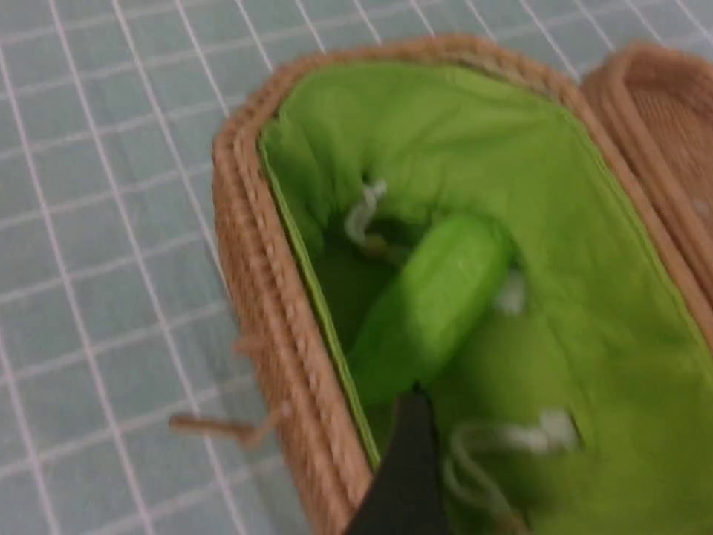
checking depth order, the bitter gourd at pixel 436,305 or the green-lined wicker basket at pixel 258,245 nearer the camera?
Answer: Looks like the green-lined wicker basket.
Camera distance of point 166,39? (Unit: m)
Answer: I'd say 0.466 m.
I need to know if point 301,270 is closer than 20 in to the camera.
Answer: Yep
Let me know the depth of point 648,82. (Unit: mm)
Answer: The depth is 419 mm.
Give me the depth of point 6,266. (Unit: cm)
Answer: Its depth is about 37.7 cm.
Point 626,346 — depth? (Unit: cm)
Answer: 30.9 cm, roughly.
